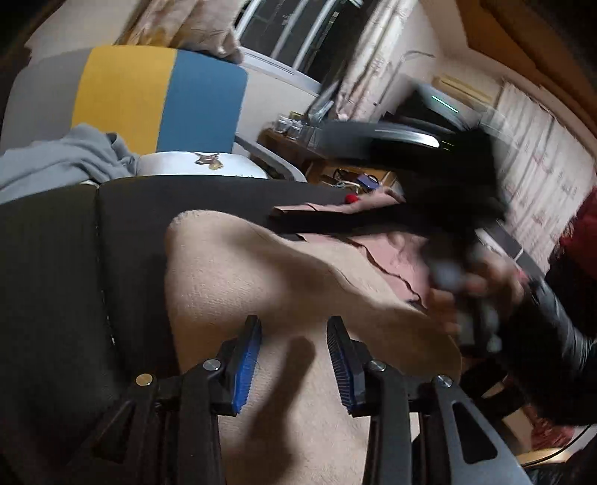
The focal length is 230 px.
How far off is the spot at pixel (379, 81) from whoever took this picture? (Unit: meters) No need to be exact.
Around 1.33 meters.
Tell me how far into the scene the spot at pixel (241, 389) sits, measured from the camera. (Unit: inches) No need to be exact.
That's 3 inches.
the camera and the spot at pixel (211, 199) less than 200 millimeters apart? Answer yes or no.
No.
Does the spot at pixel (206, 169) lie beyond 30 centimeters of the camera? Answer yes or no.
Yes.
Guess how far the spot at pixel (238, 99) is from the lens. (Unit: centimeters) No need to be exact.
About 88 centimeters from the camera.
